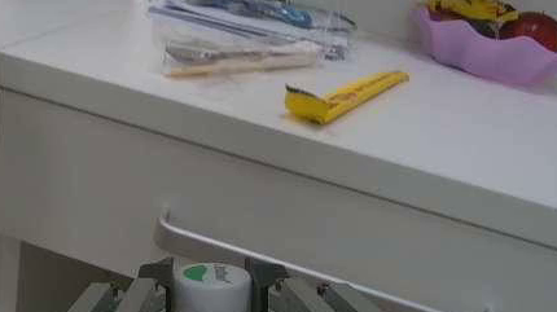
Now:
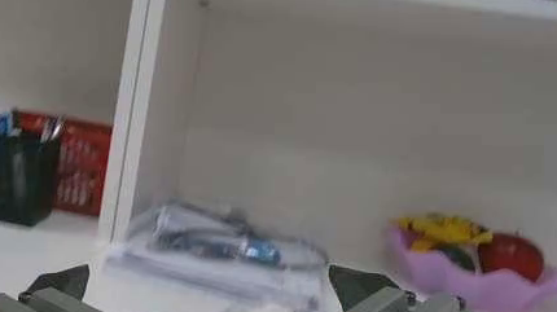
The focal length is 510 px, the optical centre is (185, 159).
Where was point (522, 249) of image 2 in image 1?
[544, 27]
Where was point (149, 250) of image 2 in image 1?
[188, 3]
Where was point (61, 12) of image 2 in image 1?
out of view
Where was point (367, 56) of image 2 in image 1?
out of view
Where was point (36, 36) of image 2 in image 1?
out of view
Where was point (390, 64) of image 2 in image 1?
out of view
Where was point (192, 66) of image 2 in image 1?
out of view
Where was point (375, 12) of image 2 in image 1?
out of view
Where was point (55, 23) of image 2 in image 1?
out of view
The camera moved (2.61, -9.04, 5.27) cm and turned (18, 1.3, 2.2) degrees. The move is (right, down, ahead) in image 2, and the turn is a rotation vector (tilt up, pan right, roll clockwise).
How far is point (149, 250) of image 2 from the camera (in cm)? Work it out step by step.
Same point in image 1: (188, 3)
Lens distortion: small
Without the rotation = (188, 3) rotated by (-18, -1.3, -2.2) degrees = (174, 168)
Shift in y = 168 - 250 = -82 px
Pixels from centre = 168 - 159 = 9 px
Depth = (focal length · move down - pixels from centre · move ahead) / shift = (510 · (-9.04) - 9 · 5.27) / (-82) = (-4610.4 - 47.43) / (-82) = -4657.83 / (-82) = 56.8 cm
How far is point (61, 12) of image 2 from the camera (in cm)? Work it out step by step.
Same point in image 1: out of view, so can't triangulate
Estimated depth ≈ 85.6 cm
